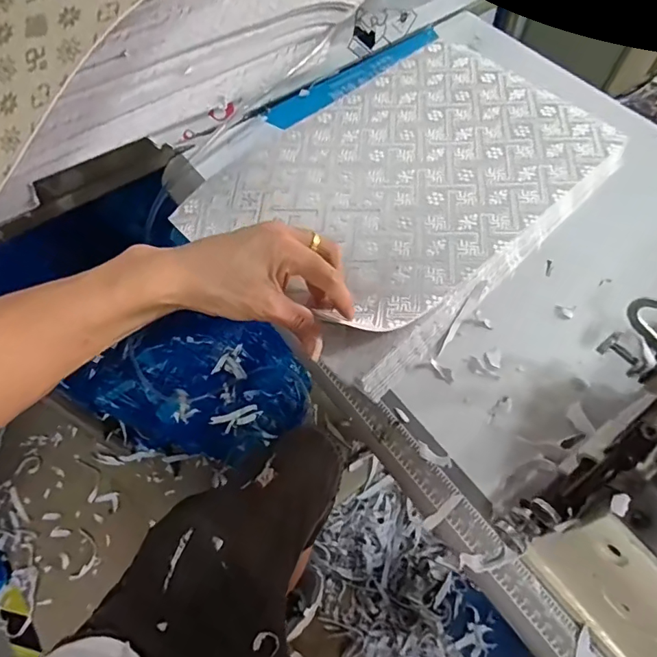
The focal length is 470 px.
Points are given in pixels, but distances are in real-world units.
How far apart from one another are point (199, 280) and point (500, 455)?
0.283 metres

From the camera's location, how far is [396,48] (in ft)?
2.078

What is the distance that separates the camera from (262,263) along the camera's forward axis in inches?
13.37

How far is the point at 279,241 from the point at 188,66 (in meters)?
0.292

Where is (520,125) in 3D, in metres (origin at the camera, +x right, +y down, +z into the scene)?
(0.211, -0.222, 0.511)

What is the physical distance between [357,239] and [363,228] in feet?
0.050

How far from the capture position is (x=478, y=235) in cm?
44.8

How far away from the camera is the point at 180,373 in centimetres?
99.4

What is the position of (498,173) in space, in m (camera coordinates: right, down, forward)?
(0.177, -0.161, 0.483)

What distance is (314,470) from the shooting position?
64.0 centimetres

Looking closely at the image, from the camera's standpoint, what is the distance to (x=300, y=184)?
48.4 cm

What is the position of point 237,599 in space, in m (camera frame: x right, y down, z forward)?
(-0.094, 0.279, 0.480)

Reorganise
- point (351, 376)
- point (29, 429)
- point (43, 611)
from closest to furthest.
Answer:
point (351, 376)
point (43, 611)
point (29, 429)

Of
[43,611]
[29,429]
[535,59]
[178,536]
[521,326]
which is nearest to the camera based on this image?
[521,326]

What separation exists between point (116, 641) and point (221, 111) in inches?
22.09

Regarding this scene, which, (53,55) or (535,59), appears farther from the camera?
(535,59)

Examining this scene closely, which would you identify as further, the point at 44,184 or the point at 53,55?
the point at 44,184

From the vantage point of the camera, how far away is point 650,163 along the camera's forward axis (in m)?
0.518

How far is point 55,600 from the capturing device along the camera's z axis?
0.965 m

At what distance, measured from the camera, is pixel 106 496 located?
1.052 metres

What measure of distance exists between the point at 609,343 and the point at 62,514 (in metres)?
1.119

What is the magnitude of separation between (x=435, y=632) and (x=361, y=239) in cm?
79.0

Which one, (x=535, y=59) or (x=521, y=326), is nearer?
(x=521, y=326)
